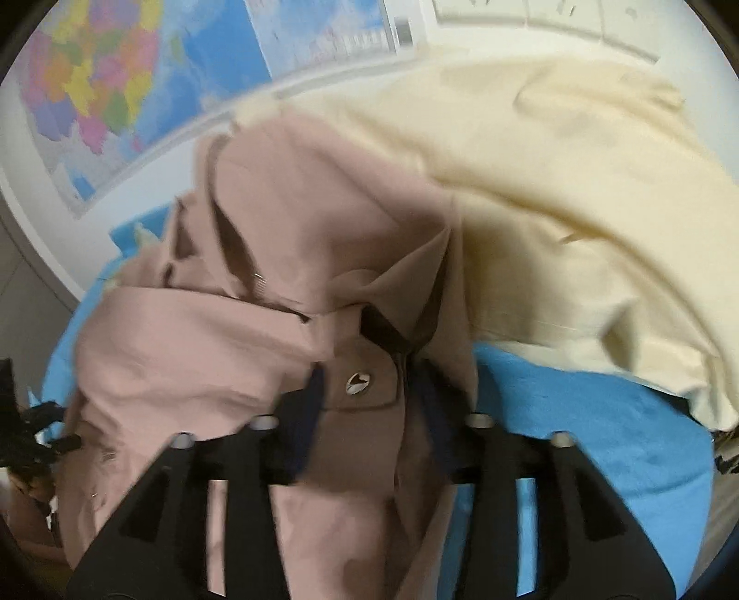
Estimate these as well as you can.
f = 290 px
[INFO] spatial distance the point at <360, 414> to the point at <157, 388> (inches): 6
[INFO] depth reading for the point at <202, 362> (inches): 6
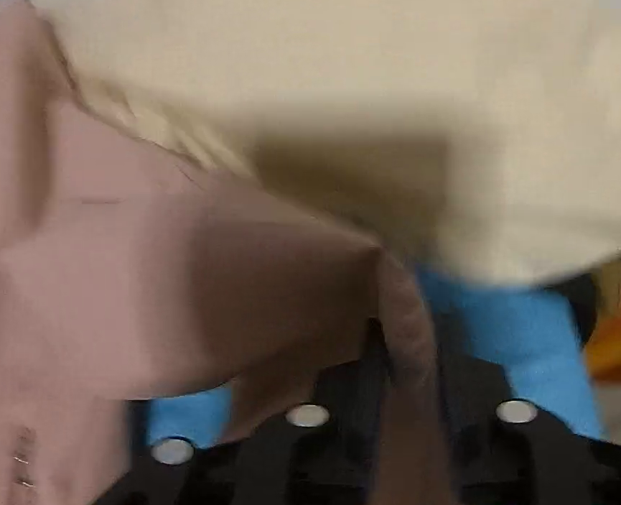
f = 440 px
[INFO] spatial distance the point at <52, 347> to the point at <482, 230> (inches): 7
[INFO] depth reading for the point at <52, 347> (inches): 6
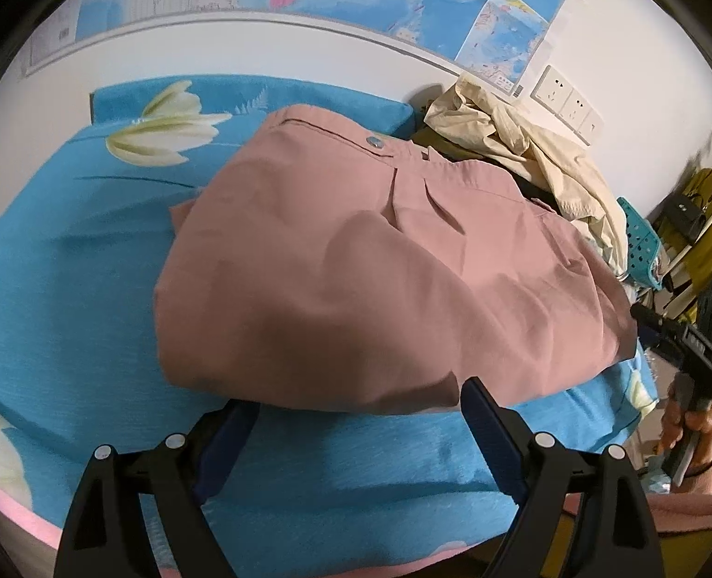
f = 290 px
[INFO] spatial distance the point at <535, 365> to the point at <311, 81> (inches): 18
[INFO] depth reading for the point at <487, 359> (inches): 5
